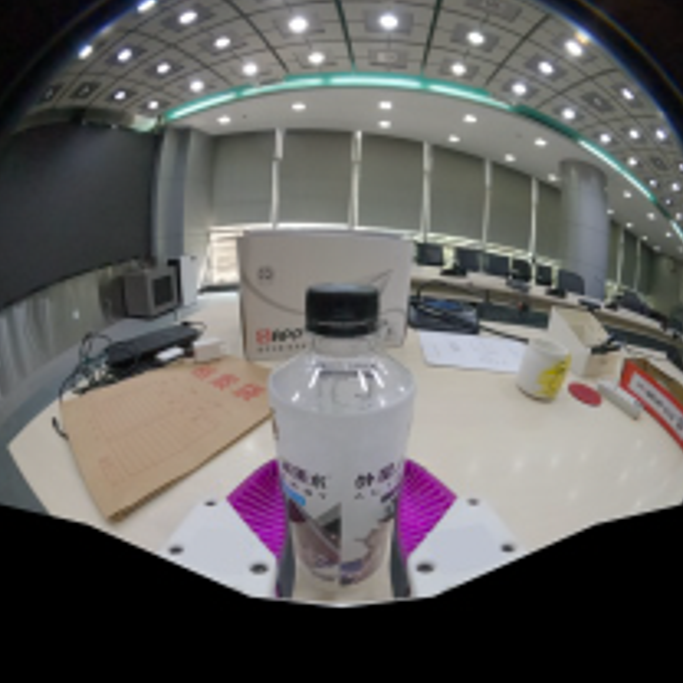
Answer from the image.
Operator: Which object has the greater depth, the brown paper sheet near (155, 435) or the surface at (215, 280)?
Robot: the surface at (215, 280)
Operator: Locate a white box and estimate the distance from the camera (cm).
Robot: (284, 280), 45.8 centimetres
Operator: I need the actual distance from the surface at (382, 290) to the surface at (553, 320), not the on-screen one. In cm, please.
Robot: approximately 46.0 centimetres
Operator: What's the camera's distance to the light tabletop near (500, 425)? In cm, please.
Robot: approximately 33.8 centimetres
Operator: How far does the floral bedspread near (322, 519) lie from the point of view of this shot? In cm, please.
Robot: floral bedspread not visible
